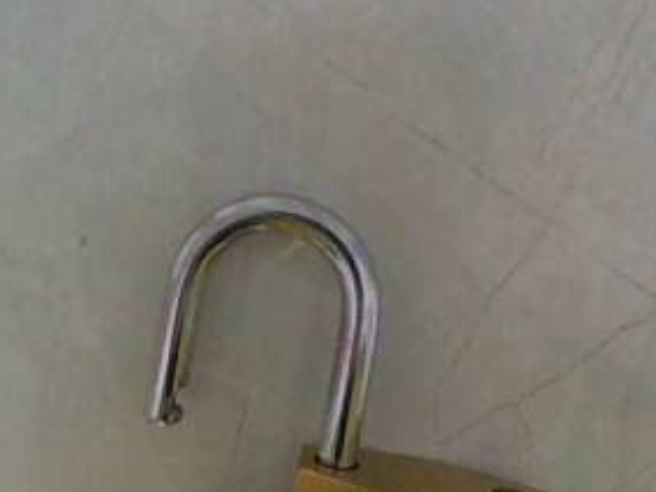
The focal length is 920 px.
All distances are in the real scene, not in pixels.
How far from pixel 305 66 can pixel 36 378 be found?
0.132 ft

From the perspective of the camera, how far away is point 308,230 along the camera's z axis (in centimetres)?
8.8

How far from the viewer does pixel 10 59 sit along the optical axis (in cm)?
8.7

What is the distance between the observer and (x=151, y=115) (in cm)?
8.8

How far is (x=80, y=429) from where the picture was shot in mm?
92

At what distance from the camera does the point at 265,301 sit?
90mm

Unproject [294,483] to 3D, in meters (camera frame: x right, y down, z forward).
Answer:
(-0.003, 0.022, 0.085)

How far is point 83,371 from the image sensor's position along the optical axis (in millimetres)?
91

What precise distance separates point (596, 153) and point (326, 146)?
1.02 inches

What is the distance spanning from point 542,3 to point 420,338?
3.4 cm

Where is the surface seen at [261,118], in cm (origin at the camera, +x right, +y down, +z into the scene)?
(-0.6, -1.2, 8.8)

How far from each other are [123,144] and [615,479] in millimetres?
59

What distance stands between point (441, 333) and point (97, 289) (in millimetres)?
34

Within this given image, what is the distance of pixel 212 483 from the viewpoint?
0.303 ft

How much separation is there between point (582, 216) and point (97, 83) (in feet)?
0.157

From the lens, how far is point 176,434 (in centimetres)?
9.2

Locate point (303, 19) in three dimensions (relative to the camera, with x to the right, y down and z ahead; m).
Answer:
(-0.002, -0.021, 0.086)

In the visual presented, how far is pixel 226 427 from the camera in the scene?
0.092 m
